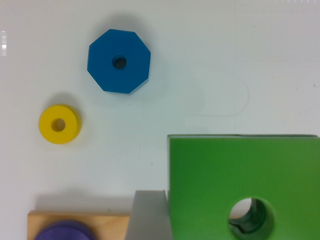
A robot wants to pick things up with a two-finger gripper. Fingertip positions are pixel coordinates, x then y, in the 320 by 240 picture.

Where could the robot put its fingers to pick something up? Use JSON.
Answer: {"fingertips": [[58, 96], [65, 152]]}

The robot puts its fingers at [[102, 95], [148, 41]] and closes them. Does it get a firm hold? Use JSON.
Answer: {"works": true}

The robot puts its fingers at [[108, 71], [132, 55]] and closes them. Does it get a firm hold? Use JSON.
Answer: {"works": false, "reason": "too_narrow"}

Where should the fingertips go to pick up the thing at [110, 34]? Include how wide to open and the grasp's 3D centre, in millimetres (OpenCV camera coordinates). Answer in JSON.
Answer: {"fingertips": [[89, 84], [151, 43]], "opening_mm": 90, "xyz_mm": [-48, -67, 369]}

